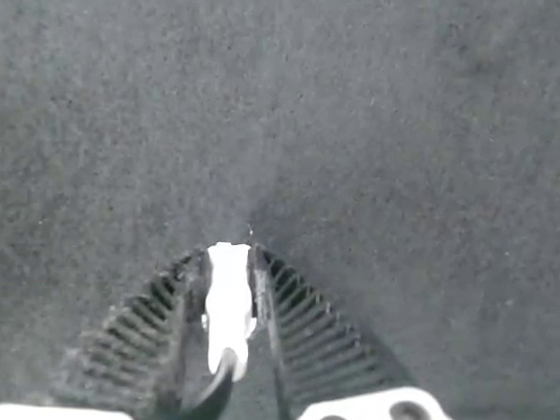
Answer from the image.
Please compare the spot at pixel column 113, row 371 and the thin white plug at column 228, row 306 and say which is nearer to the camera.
The spot at pixel column 113, row 371
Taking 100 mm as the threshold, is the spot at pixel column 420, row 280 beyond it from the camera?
Yes
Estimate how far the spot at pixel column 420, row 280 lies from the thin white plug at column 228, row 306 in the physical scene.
Around 61 mm
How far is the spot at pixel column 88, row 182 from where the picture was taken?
Around 132 mm
